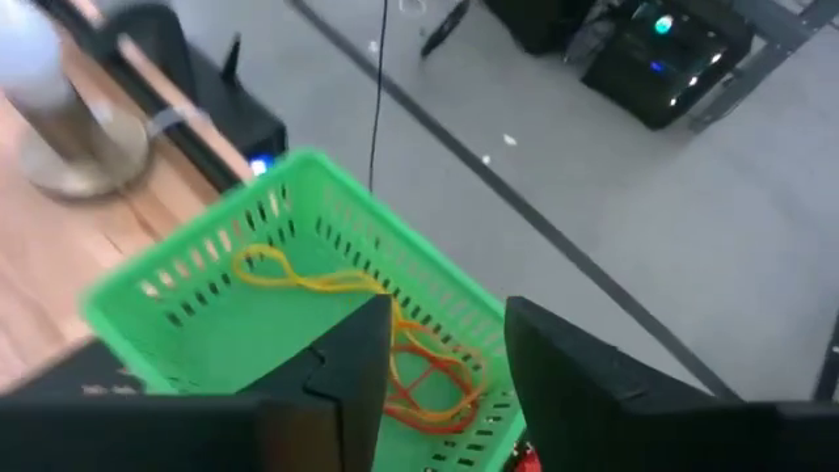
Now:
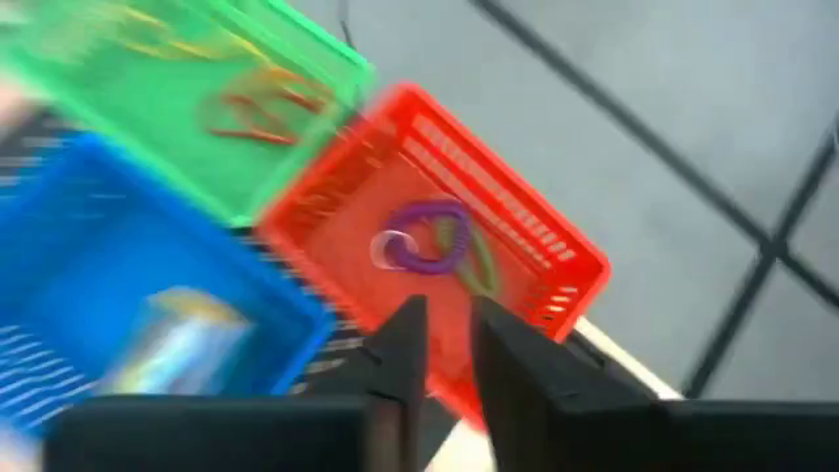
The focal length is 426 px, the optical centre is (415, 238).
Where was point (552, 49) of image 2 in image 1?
[558, 232]
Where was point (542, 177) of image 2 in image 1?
hidden
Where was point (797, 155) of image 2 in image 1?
[799, 359]
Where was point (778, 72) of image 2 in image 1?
[763, 276]
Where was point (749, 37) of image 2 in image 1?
[732, 241]
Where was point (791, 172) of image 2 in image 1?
[796, 377]
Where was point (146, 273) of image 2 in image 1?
out of view
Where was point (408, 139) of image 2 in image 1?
hidden
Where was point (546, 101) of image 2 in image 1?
[553, 281]
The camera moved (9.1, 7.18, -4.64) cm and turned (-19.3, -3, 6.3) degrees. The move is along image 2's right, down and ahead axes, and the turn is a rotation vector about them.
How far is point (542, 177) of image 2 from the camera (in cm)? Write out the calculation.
In image 1: hidden, so can't triangulate
Depth ≈ 137.6 cm
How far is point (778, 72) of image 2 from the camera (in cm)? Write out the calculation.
In image 1: (763, 276)
Lens distortion: small
Corrected for the turn = (763, 276) rotated by (19.3, 3, -6.3) degrees = (813, 84)
Disparity in x = 813 − 778 = 35 px
Pixels from centre = 813 − 415 = 398 px
Depth = (focal length × move right − pixels from centre × move ahead) / disparity = (426 × 9.1 − 398 × (-4.64)) / 35 = (3876.6 − (-1846.72)) / 35 = 5723.32 / 35 = 163.5 cm
